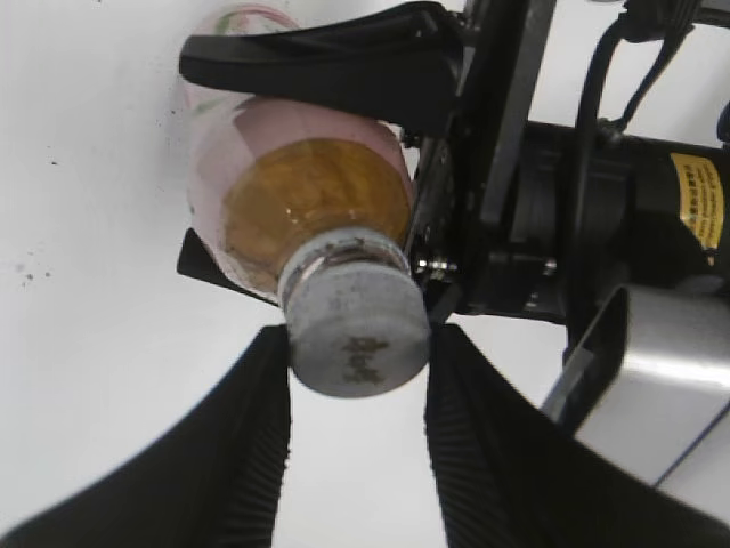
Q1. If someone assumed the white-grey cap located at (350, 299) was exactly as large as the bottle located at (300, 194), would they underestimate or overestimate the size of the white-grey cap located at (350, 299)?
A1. overestimate

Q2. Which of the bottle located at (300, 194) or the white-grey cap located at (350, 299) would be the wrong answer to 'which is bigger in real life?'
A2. the white-grey cap

